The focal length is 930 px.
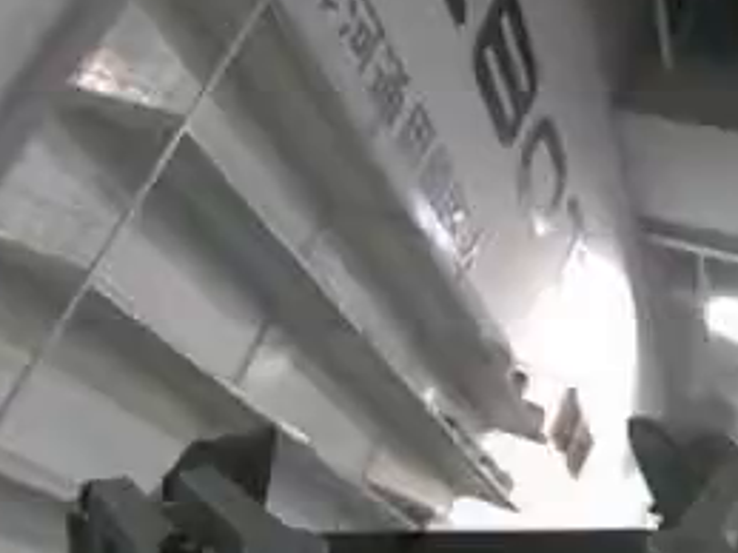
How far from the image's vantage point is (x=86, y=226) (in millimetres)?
1366

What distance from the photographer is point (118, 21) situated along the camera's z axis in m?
1.28

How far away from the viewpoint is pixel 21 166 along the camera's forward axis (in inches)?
49.29

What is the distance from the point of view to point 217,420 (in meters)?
1.76

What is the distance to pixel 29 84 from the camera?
125.1 cm

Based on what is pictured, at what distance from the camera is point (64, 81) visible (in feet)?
4.13

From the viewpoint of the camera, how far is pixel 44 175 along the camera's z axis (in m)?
1.28

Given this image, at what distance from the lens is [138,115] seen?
1268 mm
